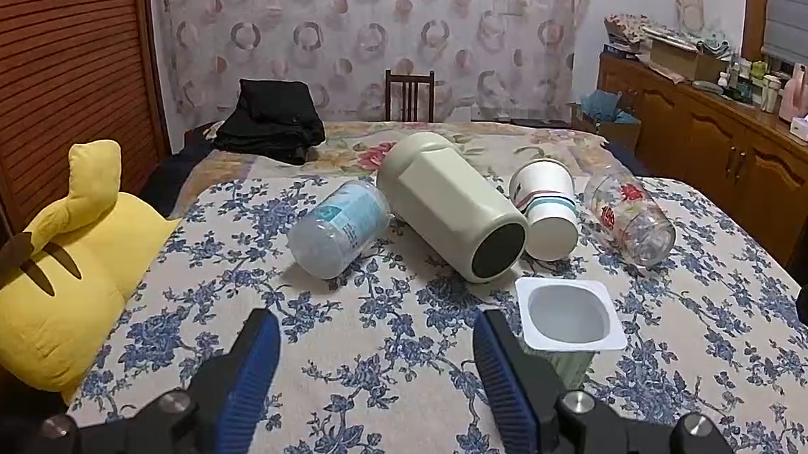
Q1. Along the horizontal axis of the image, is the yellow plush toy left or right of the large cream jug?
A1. left

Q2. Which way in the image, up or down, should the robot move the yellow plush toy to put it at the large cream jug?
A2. up

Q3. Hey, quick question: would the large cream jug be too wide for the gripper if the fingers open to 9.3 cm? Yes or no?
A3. no

